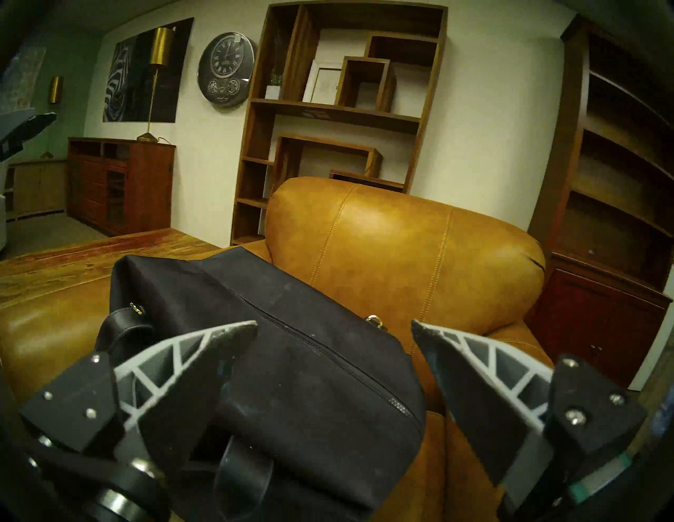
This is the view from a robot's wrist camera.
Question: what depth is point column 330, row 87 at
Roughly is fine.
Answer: 64 in

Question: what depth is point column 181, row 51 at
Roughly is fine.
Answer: 79 in

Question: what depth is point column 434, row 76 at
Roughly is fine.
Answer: 47 in

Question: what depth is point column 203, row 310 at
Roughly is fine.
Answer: 10 in

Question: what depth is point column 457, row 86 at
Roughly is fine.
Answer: 55 in

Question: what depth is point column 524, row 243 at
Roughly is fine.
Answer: 24 in

